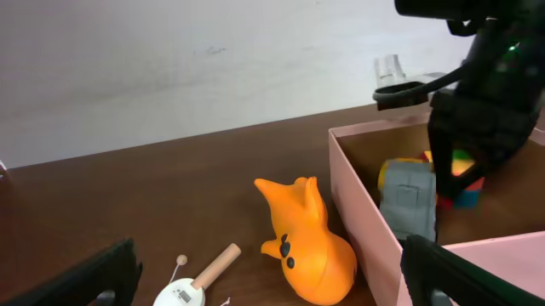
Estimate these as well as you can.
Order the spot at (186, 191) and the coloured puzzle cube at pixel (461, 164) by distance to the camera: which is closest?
The coloured puzzle cube at pixel (461, 164) is closer.
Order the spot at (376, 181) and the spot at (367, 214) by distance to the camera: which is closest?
The spot at (367, 214) is closer.
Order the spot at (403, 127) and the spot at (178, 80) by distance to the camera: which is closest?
The spot at (403, 127) is closer.
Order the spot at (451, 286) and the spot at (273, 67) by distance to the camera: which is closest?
The spot at (451, 286) is closer.
